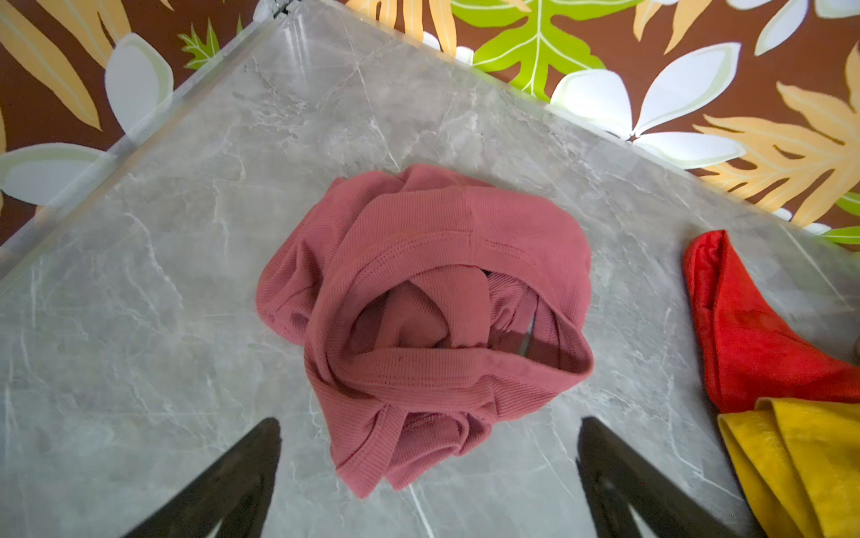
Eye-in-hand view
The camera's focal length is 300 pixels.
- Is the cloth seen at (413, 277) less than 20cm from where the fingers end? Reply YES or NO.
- YES
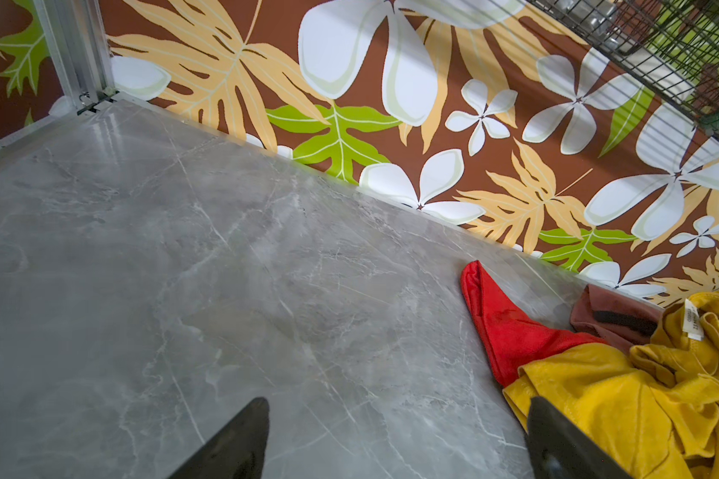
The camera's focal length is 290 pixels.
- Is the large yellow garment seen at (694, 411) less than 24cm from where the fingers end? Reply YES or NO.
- NO
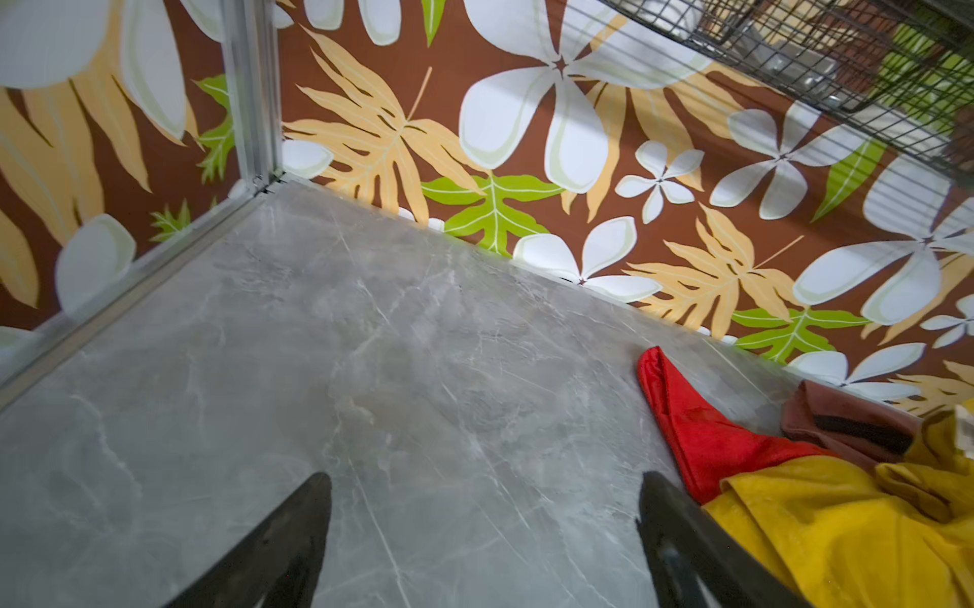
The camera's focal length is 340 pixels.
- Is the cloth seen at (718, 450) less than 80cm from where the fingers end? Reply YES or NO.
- YES
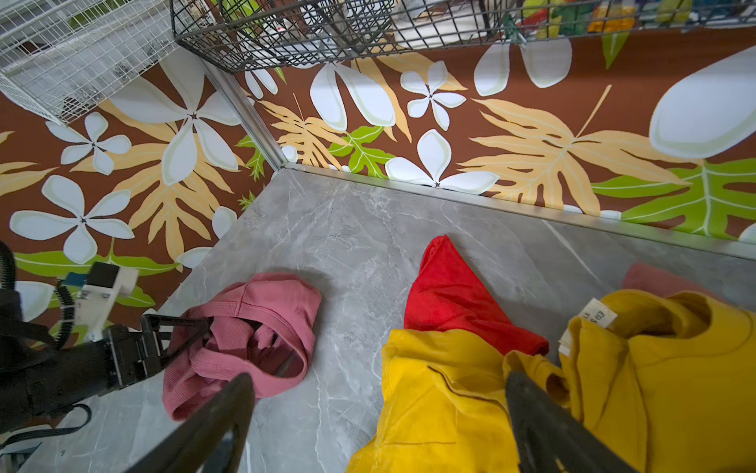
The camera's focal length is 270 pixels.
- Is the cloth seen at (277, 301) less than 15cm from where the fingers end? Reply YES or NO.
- NO
